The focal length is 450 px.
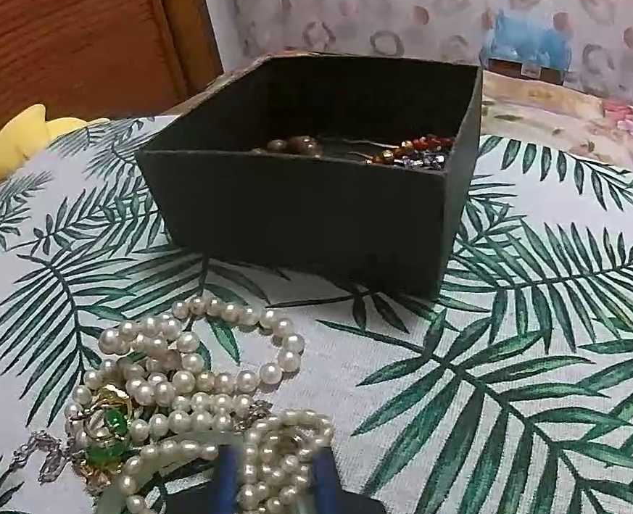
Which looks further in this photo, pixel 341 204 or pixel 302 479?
pixel 341 204

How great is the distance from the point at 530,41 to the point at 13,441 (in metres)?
2.034

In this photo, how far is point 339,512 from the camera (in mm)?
81

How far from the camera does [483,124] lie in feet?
3.174

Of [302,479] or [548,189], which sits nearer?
[302,479]

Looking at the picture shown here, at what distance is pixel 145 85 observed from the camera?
1.185m

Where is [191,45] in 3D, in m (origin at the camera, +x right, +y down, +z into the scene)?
(-0.382, -0.717, 1.320)

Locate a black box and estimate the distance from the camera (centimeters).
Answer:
[315,167], 14.9 centimeters

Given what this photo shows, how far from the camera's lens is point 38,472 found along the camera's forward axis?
0.128 meters

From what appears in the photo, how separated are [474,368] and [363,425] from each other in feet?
0.145

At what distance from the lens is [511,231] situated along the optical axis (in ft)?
0.650

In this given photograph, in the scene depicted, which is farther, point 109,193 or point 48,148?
point 48,148

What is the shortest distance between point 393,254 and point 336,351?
0.134ft

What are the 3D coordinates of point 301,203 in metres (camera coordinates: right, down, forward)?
(-0.005, -0.020, 0.163)

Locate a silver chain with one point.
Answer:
[53, 450]

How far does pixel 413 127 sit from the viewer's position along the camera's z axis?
24.6 centimetres

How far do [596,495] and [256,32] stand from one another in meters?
2.414

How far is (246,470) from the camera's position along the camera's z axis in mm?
117

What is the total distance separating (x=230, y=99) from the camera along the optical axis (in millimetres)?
232
